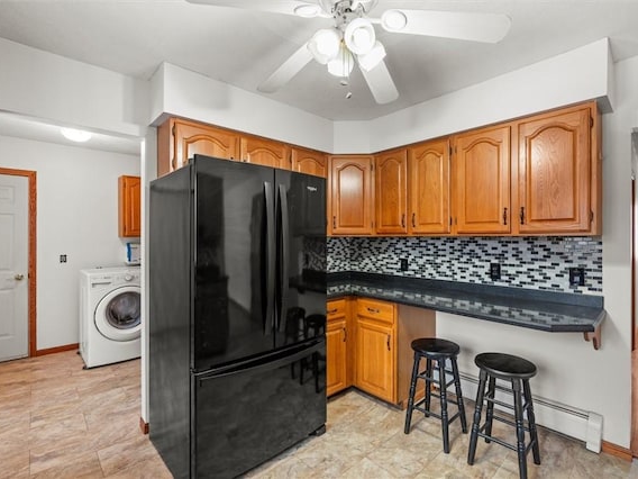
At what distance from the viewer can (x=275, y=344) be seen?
2031 mm

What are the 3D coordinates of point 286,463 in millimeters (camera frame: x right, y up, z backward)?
(-189, -1345, -2050)

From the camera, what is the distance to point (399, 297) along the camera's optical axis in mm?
2590

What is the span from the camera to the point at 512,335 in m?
2.49

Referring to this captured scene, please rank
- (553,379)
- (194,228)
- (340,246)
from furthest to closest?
(340,246) → (553,379) → (194,228)

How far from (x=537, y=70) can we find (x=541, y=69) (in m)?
0.02

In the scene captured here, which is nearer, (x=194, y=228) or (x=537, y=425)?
(x=194, y=228)

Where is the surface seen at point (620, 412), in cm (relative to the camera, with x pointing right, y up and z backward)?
(184, -105, -199)

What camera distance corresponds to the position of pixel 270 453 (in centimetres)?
201

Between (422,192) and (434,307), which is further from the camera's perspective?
(422,192)

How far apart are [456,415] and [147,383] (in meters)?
2.16

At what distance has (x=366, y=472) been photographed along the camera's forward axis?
195cm

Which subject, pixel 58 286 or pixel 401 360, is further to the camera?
pixel 58 286

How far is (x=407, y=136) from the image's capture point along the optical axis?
2833 mm

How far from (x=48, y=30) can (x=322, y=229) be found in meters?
1.87

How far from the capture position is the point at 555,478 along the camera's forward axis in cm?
183

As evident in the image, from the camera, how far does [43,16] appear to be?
1.78 metres

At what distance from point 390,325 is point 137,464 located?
6.07 feet

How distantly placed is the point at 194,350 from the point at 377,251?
224cm

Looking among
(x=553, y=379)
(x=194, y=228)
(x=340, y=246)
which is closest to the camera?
(x=194, y=228)

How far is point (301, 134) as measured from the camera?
294 cm

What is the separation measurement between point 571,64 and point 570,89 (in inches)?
5.7

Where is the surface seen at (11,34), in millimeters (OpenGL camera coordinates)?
(-1667, 1115, -1925)
